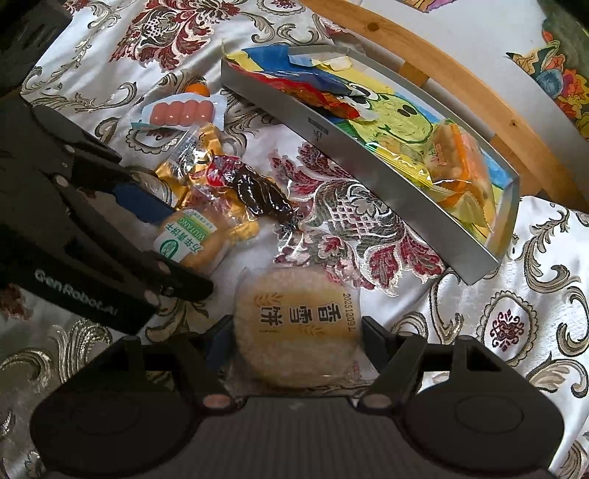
Query: How far off is point (x=346, y=244) from whoever took this picture, in inches? Roughly is fine.
Result: about 8 in
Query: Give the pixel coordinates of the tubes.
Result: not in the image
Query: which of the round rice cracker and point (x=378, y=269) does the camera see from farther away
Result: point (x=378, y=269)
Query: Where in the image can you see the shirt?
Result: no shirt visible
